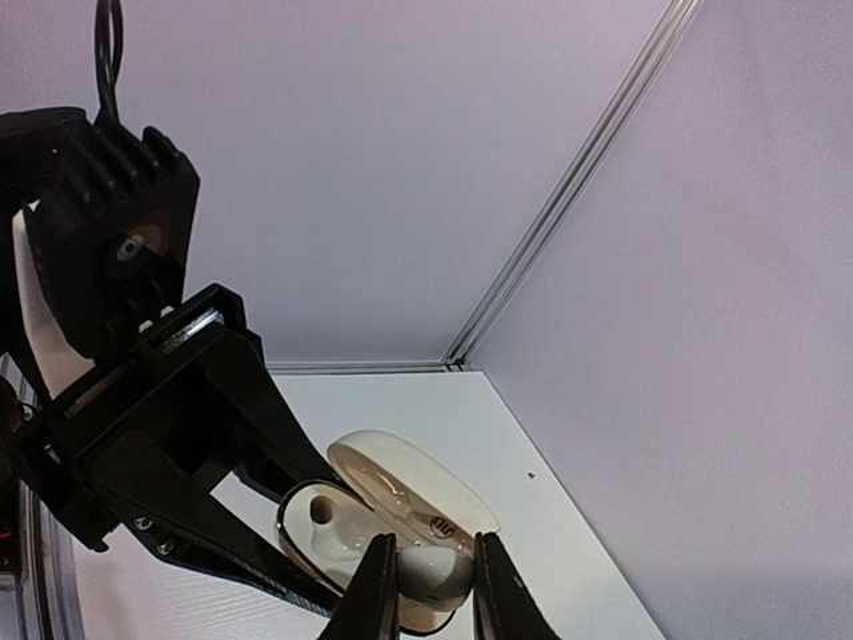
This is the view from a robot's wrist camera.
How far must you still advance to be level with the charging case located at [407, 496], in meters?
0.016m
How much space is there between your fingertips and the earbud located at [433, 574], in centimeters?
1.4cm
